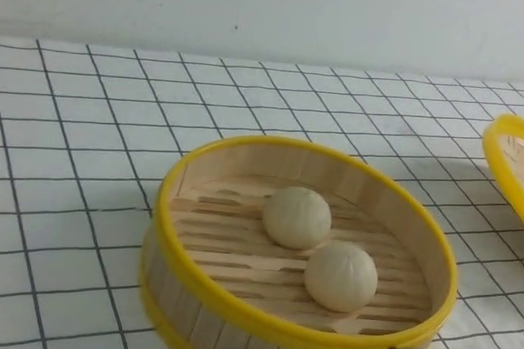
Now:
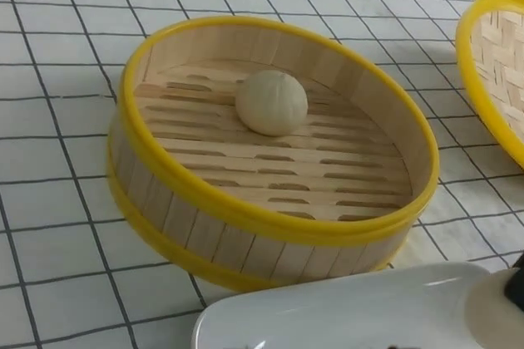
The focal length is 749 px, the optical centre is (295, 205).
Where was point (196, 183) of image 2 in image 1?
[223, 294]
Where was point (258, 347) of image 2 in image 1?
out of view
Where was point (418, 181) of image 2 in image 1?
[437, 296]
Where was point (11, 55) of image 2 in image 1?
[55, 170]
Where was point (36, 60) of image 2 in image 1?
[78, 174]
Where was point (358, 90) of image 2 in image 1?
[379, 206]
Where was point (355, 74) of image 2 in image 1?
[376, 191]
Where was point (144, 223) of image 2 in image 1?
[172, 333]
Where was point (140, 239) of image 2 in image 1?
out of view
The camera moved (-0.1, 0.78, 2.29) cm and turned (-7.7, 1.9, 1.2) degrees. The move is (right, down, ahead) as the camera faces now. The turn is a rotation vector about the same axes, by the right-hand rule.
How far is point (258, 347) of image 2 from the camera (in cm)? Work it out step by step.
Same point in image 1: out of view, so can't triangulate
Depth by eye ≈ 41.9 cm
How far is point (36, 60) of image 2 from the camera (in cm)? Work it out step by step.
Same point in image 1: (78, 174)
Lens distortion: small
With the camera's turn undone = (78, 174) rotated by (7.7, -1.9, -1.2) degrees = (46, 76)
Disparity in y = 76 − 60 = 16 px
Pixels from centre = 76 − 205 = -129 px
Depth = (focal length × move down − pixels from centre × move ahead) / disparity = (749 × 0.78 − (-129) × 2.29) / 16 = (584.22 − (-295.41)) / 16 = 879.63 / 16 = 55.0 cm
